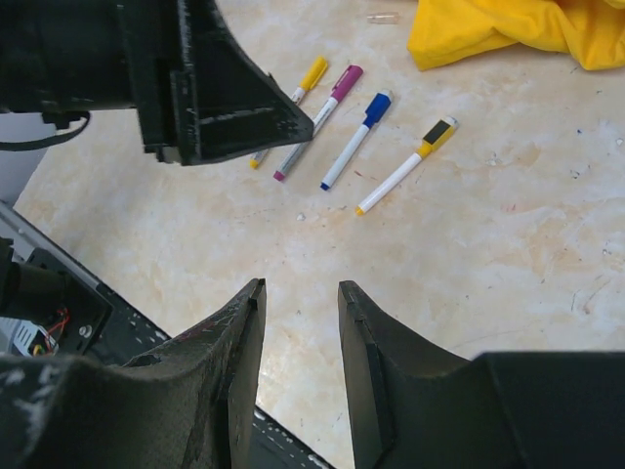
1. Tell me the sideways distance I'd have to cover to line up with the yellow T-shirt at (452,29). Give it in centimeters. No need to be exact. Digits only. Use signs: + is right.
12
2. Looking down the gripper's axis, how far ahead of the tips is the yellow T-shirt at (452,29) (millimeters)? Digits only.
258
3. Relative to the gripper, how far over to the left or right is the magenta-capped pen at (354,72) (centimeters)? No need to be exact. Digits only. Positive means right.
5
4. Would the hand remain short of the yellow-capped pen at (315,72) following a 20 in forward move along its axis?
Nope.
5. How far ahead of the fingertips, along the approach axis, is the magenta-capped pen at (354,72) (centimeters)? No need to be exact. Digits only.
29
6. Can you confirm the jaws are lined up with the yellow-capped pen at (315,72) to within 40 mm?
Nope.
